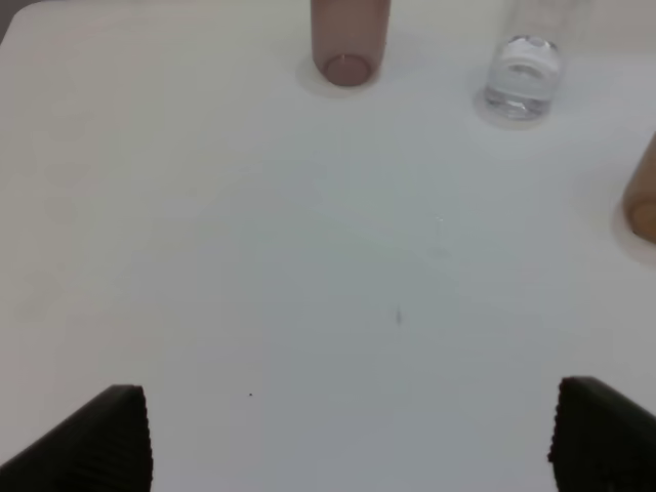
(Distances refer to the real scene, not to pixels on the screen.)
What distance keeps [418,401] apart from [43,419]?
0.216m

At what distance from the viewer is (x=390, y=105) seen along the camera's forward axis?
53.9 cm

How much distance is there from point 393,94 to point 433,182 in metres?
0.111

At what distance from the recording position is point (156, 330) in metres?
0.395

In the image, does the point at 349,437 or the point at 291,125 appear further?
the point at 291,125

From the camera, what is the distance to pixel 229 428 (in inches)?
13.97

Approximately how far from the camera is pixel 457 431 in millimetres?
353

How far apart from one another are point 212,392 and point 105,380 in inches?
2.57

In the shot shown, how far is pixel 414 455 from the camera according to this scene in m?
0.345

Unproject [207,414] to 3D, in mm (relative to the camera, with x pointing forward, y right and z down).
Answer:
(361, -69, 99)

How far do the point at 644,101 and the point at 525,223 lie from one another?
0.624 feet

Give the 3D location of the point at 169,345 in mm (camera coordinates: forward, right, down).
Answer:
(388, -98, 65)

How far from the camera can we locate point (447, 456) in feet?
1.129

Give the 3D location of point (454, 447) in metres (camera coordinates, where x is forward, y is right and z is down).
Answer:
(0.347, 0.071, 0.114)

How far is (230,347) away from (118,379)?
6.8 cm

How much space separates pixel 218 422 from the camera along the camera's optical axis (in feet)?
1.173

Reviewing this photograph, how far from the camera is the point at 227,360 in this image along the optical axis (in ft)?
1.254

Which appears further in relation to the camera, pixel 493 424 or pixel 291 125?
pixel 291 125

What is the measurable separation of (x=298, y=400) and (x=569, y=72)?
1.297ft

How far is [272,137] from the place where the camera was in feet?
1.675
